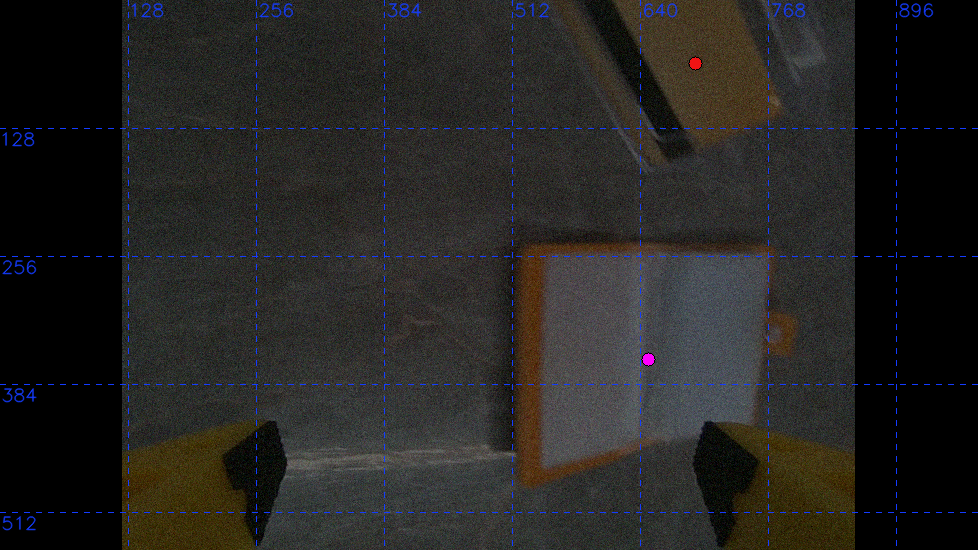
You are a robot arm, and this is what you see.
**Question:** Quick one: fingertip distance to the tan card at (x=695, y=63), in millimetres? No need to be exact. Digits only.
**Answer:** 163

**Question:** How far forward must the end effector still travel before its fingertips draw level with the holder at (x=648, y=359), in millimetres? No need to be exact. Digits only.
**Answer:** 109

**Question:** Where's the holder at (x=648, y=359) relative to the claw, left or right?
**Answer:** right

